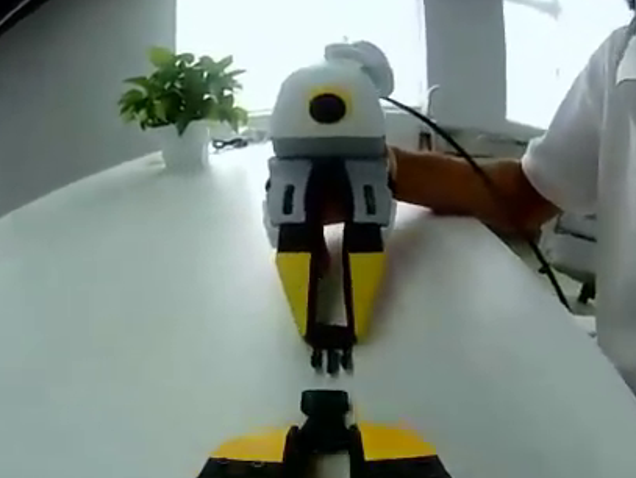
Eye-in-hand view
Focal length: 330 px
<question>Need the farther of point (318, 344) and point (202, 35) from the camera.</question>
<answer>point (202, 35)</answer>
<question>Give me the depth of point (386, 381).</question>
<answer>14.8 centimeters</answer>
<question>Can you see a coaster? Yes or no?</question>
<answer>no</answer>
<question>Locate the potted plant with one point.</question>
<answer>(183, 100)</answer>
